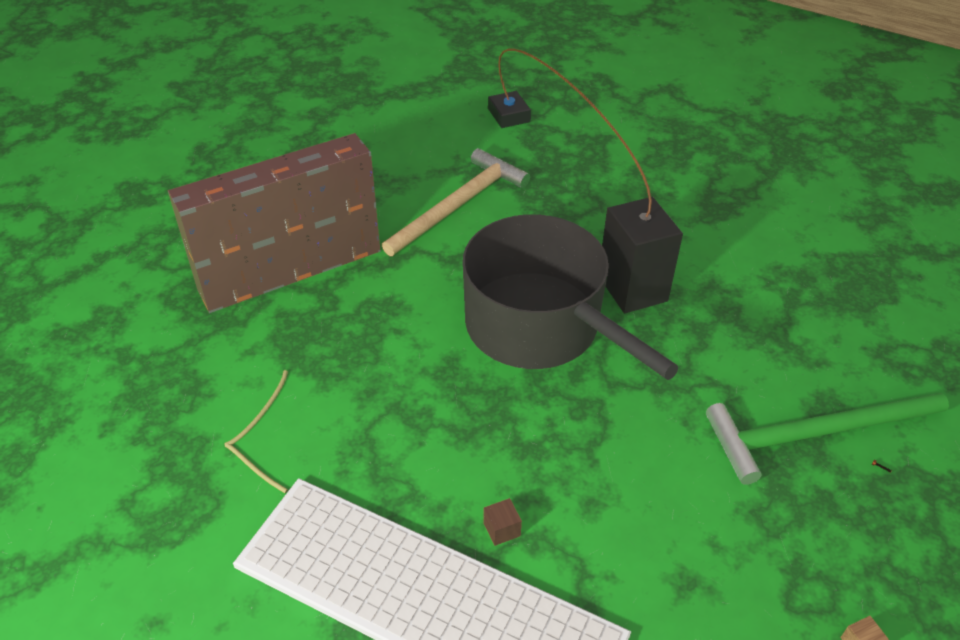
[request] What is the length of the box at (278, 220) at its widest or tallest, whichever is longer, in meters?
[reply] 0.281 m
[request] What's the camera depth reading for the keyboard at (401, 578), in meters?
[reply] 1.021 m
[request] Straight-line distance, the box at (278, 220) to the cube at (502, 521), in meters?
[reply] 0.540 m
